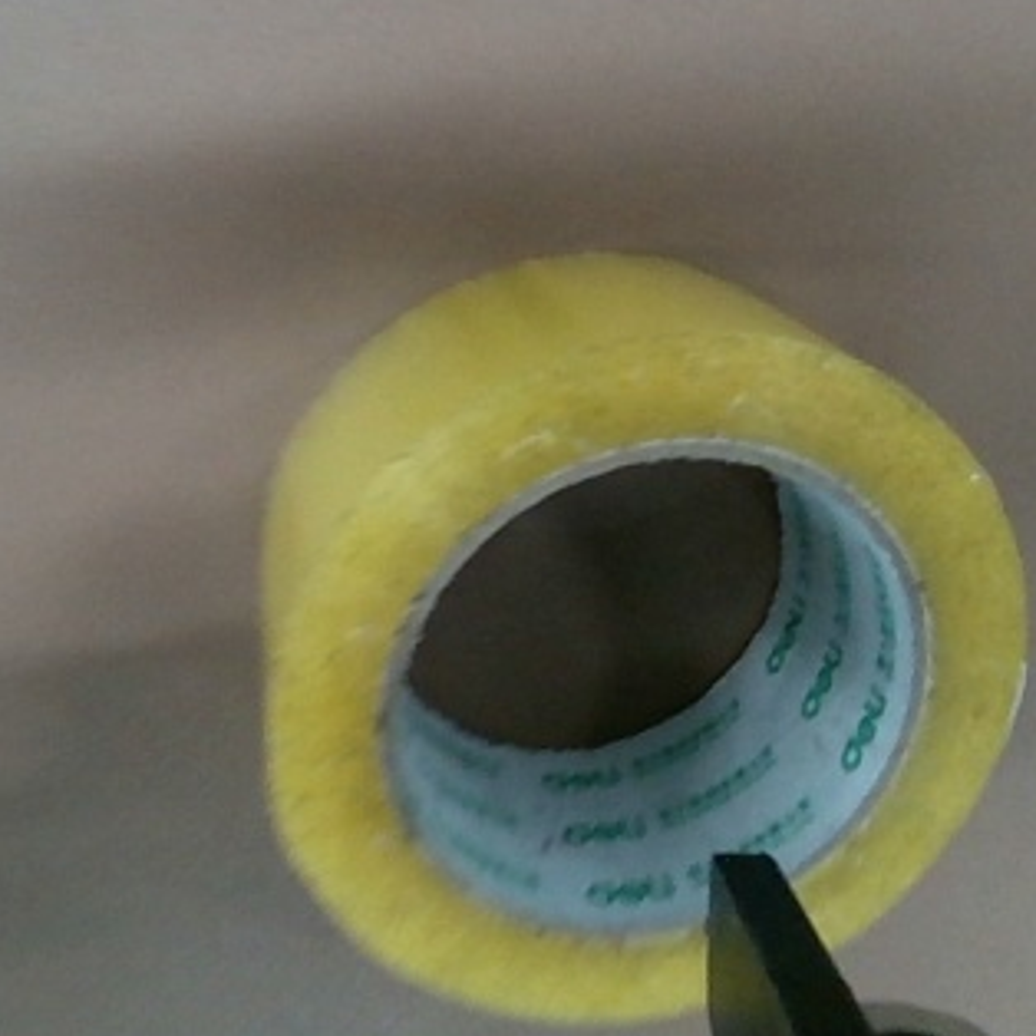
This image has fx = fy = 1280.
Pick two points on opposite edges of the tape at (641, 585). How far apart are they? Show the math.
True size ≈ 10.8 cm
Edges: (265, 638), (1024, 638)
Apparent size = 1024 - 265 = 759 px
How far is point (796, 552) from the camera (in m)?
0.227
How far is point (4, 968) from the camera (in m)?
0.231
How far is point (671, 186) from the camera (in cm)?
20.7
